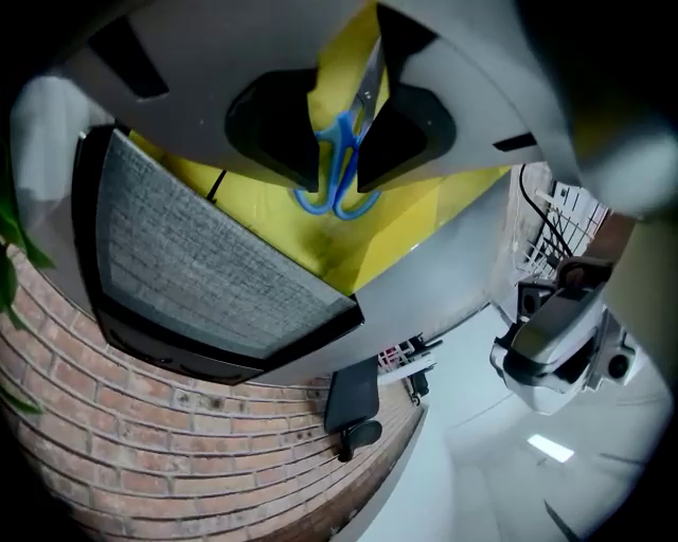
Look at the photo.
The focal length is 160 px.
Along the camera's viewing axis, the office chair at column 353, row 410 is 59.3 cm out.
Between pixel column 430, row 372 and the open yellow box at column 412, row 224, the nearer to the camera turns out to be the open yellow box at column 412, row 224.
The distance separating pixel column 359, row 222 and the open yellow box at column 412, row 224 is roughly 4.7 cm.
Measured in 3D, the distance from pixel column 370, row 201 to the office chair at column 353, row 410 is 84.4 cm.
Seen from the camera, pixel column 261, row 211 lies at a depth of 11.4 cm.
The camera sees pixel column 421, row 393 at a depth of 236.4 cm.
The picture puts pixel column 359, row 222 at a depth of 14.4 cm.
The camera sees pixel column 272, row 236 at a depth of 13.1 cm.
